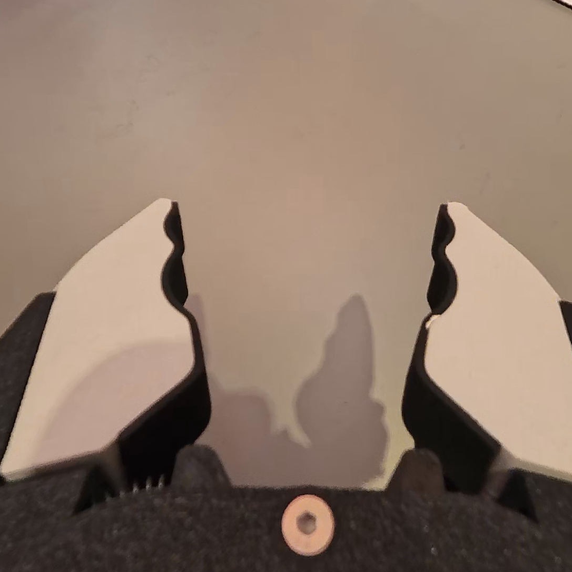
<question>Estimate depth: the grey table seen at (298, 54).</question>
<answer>around 13.0 in</answer>
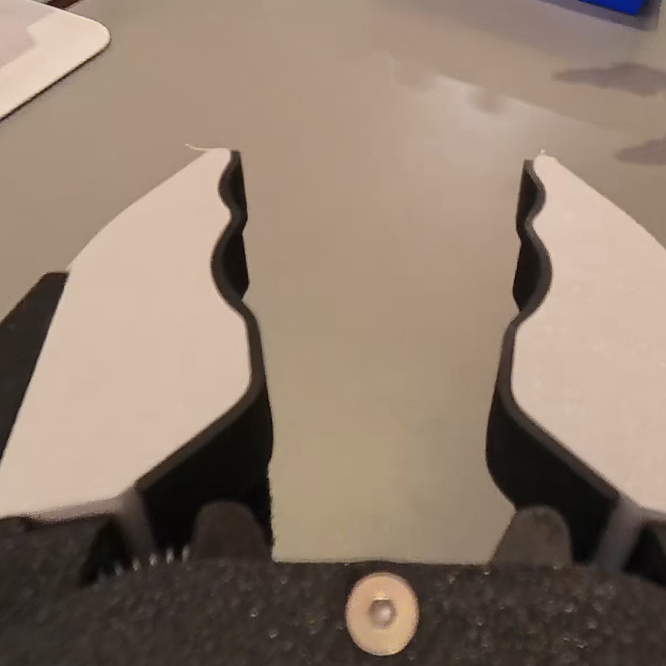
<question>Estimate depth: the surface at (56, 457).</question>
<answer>around 2.8 in</answer>
